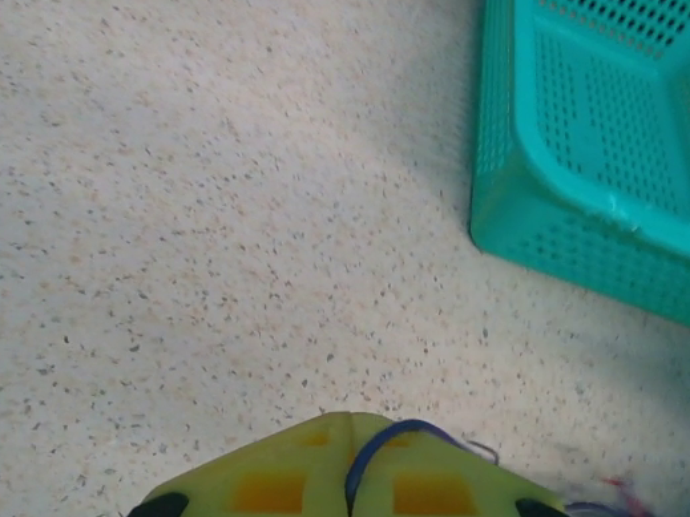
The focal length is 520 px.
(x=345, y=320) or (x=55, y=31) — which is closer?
(x=345, y=320)

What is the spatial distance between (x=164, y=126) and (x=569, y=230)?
8.93 inches

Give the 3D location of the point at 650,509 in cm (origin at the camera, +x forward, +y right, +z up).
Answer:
(27.6, 16.3, -13.4)

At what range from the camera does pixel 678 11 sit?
45.7 cm

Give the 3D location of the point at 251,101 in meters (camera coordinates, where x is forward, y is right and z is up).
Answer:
(0.322, -0.058, 0.098)

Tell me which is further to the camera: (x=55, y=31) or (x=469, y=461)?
(x=55, y=31)

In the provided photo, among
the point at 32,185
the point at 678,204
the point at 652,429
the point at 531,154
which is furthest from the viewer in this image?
the point at 678,204

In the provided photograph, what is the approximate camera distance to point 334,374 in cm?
25.6

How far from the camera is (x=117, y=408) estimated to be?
0.22 meters

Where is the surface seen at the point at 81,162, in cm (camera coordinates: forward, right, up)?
(26.6, -13.7, 5.0)

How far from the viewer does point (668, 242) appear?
8.67 inches

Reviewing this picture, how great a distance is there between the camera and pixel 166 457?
21.6 centimetres

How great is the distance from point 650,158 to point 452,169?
0.20 meters

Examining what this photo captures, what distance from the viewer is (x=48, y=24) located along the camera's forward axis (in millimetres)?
301

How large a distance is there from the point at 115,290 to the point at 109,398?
0.05 meters

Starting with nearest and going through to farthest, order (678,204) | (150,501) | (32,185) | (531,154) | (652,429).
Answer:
(150,501)
(531,154)
(32,185)
(652,429)
(678,204)

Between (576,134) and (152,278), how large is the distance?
335 mm

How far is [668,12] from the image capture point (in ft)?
1.50

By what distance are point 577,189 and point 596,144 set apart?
0.23m

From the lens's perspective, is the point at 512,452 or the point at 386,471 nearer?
the point at 386,471

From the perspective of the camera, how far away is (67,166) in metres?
0.26

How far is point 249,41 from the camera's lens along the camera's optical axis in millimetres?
347

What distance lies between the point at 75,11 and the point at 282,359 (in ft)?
0.82
